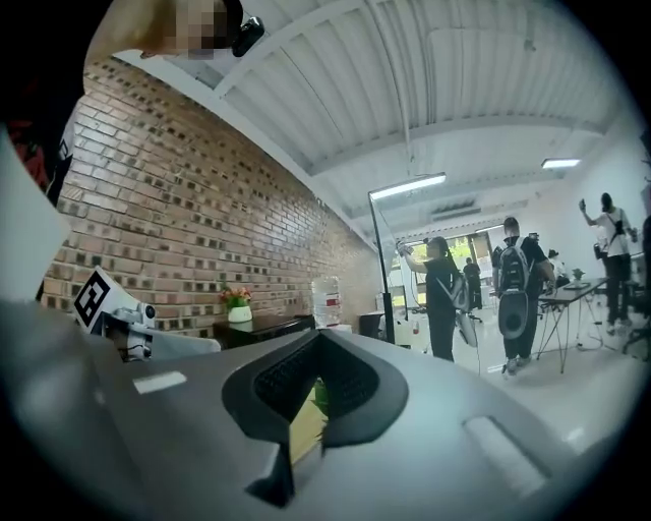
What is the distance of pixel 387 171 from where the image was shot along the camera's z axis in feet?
7.36

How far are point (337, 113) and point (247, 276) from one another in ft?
6.02

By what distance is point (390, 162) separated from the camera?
2.05 m

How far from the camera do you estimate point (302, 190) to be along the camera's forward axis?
1748mm

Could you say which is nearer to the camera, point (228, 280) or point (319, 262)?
point (228, 280)

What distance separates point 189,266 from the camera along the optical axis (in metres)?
0.62

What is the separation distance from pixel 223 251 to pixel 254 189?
22.61 inches

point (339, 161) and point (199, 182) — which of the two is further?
point (339, 161)

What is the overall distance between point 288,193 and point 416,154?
1982mm

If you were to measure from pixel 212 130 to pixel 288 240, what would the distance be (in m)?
1.07

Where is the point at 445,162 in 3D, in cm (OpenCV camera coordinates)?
(196.5, -155.4, 194.2)

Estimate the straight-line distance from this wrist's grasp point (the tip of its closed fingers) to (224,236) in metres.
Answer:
0.95

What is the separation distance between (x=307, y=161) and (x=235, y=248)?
5.732 feet

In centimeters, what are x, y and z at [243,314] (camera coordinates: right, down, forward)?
(-43.2, 30.8, 71.9)

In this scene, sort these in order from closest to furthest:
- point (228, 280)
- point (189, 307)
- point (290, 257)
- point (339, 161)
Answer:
1. point (189, 307)
2. point (228, 280)
3. point (290, 257)
4. point (339, 161)

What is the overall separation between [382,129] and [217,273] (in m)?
2.23

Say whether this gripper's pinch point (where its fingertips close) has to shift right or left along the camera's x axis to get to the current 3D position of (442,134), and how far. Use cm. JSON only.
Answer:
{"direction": "right", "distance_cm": 137.6}

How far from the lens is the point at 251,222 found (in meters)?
1.03

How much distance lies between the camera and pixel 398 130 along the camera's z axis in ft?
4.95

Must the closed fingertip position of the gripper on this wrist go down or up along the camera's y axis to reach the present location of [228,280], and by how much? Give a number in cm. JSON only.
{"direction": "down", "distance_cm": 8.9}

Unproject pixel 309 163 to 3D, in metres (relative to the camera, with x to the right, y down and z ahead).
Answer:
(-0.242, -1.348, 2.036)

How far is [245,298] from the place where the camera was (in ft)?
2.44

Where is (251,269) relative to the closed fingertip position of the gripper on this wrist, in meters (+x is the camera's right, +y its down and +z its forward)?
(-0.490, 0.035, 0.858)

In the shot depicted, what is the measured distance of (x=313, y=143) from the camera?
5.617 feet

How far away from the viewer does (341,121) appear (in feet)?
4.65

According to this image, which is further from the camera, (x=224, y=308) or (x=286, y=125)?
(x=286, y=125)

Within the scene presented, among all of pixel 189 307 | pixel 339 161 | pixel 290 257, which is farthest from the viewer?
pixel 339 161
